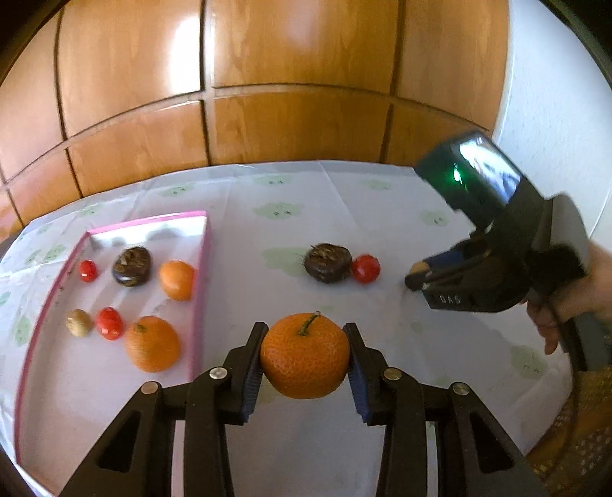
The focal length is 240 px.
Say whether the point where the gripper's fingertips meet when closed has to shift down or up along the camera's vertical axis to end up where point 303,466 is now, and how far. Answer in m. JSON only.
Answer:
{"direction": "down", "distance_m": 0.089}

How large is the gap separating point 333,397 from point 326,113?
1.564 feet

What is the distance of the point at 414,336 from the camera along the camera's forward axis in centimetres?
18.1

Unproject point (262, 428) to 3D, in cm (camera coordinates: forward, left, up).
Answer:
(12.4, 2.6, -10.5)

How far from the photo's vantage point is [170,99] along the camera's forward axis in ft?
1.027

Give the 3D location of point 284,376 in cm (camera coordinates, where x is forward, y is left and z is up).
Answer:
(8.1, 0.7, -4.2)

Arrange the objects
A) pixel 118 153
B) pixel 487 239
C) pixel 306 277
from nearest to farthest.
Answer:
1. pixel 487 239
2. pixel 306 277
3. pixel 118 153

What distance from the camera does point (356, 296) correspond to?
211mm

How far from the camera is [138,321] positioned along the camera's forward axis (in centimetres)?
13.1

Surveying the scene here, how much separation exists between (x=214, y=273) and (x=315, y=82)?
0.400 metres

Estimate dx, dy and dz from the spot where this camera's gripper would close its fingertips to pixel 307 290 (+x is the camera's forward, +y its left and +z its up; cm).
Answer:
(8.3, -0.4, 1.3)

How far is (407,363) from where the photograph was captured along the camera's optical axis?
0.532 feet

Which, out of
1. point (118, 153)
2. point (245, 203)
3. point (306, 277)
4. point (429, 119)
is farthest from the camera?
point (429, 119)

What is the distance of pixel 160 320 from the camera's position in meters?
0.140

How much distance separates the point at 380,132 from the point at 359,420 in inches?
20.76

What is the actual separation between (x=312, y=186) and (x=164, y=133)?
0.329 meters

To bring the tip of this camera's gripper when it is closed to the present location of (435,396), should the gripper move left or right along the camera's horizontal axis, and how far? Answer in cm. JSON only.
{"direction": "right", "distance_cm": 4.7}

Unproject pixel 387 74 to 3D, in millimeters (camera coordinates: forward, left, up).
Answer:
(343, -175, 401)

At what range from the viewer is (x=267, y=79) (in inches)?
13.04

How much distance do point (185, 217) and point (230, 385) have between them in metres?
0.227

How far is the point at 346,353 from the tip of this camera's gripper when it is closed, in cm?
4.4

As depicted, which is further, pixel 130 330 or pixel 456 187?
pixel 130 330

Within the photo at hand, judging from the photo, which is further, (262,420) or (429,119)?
(429,119)

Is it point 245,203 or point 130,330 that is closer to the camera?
point 130,330

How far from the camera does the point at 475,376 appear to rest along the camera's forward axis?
0.483 ft

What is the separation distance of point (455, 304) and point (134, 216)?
16.08 inches

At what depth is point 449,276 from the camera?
145 mm
